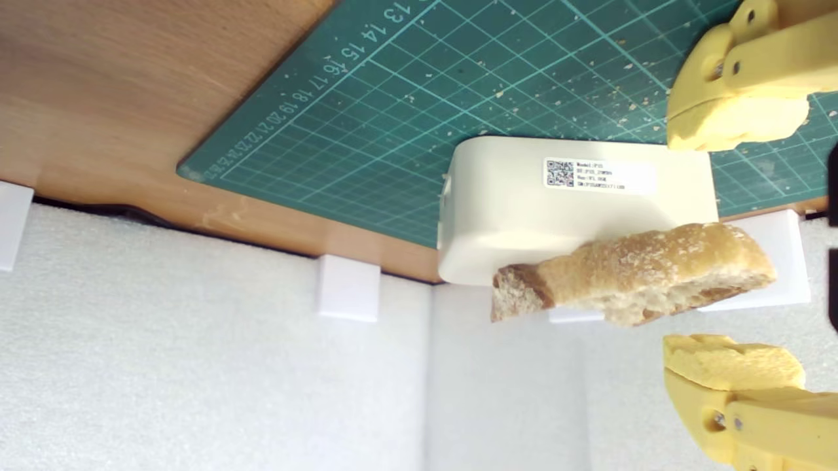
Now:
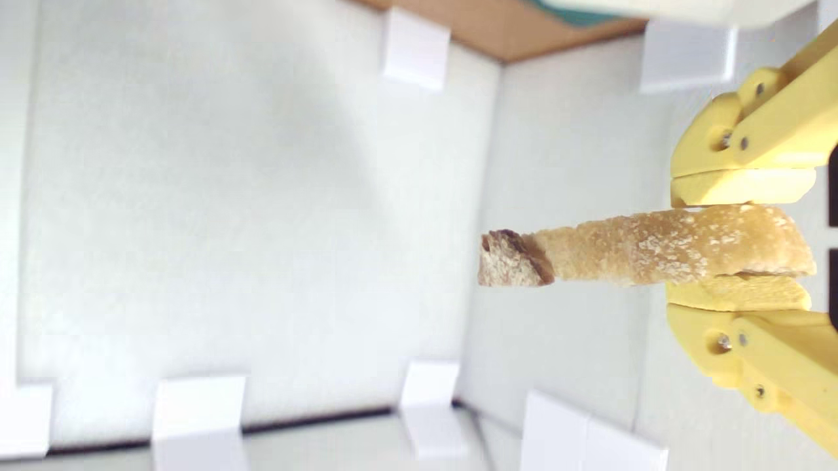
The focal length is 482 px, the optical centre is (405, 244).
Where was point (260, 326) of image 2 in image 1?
out of view
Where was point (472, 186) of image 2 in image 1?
[415, 405]
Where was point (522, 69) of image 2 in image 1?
[449, 290]
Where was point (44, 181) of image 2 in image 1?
out of view
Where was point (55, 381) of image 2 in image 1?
out of view
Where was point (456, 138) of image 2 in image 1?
[395, 360]
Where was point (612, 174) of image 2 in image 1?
[542, 398]
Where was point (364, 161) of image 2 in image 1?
[302, 402]
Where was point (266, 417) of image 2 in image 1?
out of view
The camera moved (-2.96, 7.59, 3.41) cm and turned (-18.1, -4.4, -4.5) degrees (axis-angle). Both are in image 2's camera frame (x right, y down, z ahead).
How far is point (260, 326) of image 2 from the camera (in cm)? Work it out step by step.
Match in image 1: out of view, so can't triangulate
Estimated depth ≈ 46.1 cm
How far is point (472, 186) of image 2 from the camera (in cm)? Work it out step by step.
Match in image 1: (415, 405)
Lens distortion: small
With the camera's turn undone = (415, 405) rotated by (18.1, 4.4, 4.5) degrees = (445, 249)
Parallax in y = 249 - 186 = 63 px
Pixels from centre = 249 - 244 = 5 px
Depth = (focal length · move down - pixels from centre · move ahead) / parallax = (482 · 7.59 - 5 · 3.41) / 63 = (3658.38 - 17.05) / 63 = 3641.33 / 63 = 57.8 cm
